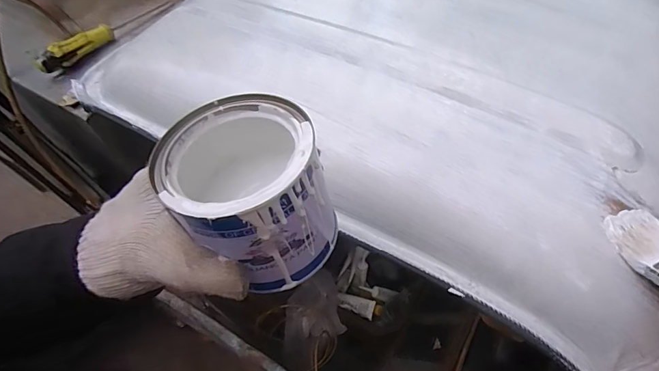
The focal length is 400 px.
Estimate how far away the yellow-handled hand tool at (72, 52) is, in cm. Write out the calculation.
Edge pixels: (39, 68), (112, 29)
Physical size across the line of sight ~ 11.9 cm
Size in pixels = sqrt((112 - 39)**2 + (68 - 29)**2) = 83 px
Distance from the camera = focal length * physical size / size in pixels = 400 * 11.9 / 83 = 57.3 cm
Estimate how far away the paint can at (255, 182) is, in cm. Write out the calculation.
Edge pixels: (252, 95), (252, 293)
Physical size across the line of sight ~ 12.3 cm
Size in pixels = 293 - 95 = 198 px
Distance from the camera = focal length * physical size / size in pixels = 400 * 12.3 / 198 = 24.8 cm
